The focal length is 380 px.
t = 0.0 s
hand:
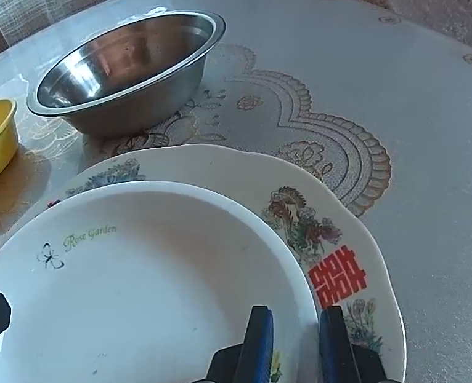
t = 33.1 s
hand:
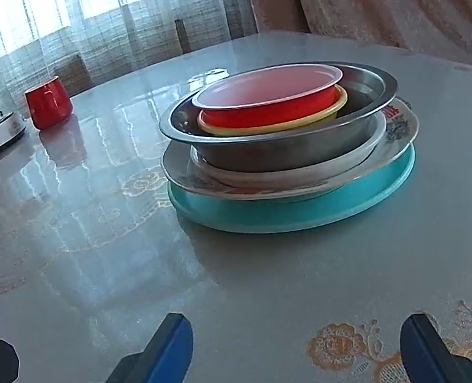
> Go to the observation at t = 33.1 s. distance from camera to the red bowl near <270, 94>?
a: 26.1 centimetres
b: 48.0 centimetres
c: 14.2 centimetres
a
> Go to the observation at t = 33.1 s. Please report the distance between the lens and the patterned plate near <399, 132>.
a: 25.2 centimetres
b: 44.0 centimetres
a
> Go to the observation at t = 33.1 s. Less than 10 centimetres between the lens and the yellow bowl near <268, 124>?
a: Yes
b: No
b
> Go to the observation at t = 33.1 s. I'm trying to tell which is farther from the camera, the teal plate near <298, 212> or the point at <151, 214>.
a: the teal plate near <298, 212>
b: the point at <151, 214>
b
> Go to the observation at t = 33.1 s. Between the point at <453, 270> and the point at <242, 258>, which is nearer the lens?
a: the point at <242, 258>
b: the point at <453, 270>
b
